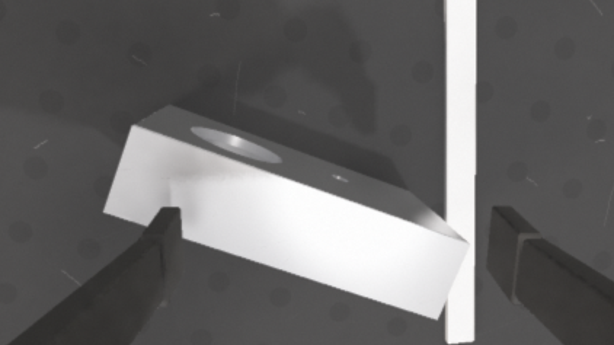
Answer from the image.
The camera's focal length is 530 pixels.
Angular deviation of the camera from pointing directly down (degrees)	14 degrees
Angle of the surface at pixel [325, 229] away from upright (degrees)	90 degrees
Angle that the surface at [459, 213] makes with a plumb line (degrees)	90 degrees
